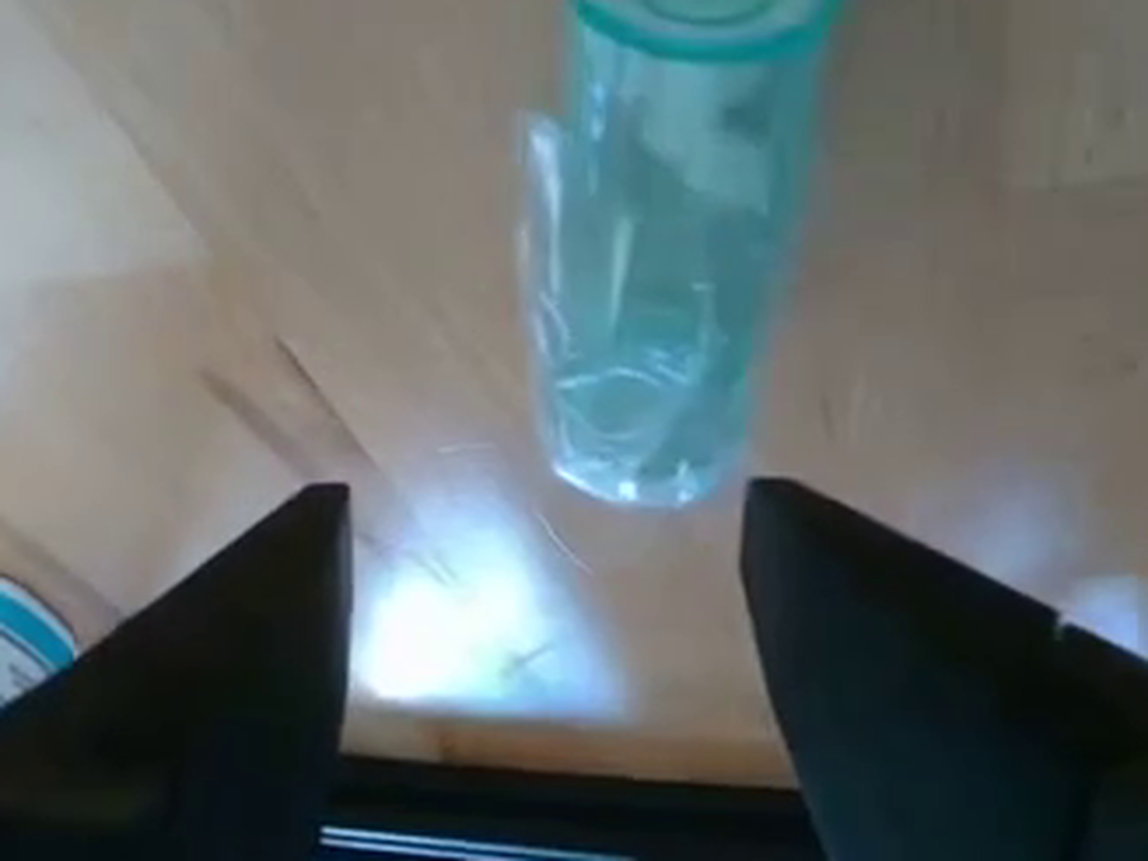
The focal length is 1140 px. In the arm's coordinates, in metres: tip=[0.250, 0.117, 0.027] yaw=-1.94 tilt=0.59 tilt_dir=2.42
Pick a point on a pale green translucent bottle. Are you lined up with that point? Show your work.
Pale green translucent bottle: at (663, 173)
Going straight down, the gripper lands at: (622, 309)
Gap right in the image ~ 0.002 m
Gap up in the image ~ 0.022 m
Image right, in the arm's axes = (cos(yaw), sin(yaw)) = (cos(-1.94), sin(-1.94)) = (-0.361, -0.933)
Image up, in the arm's axes = (-sin(yaw), cos(yaw)) = (0.933, -0.361)
Move = gap right * image right + gap up * image up = 0.002 * (-0.361, -0.933) + 0.022 * (0.933, -0.361) = (0.020, -0.010) m
New position = tip + move = (0.250, 0.117) + (0.020, -0.010) = (0.270, 0.107) m
Distance to move = sqrt(0.020**2 + (-0.010)**2) = 0.022 m
Lined up (within 0.02 m)? 0.022 >= 0.02, so no
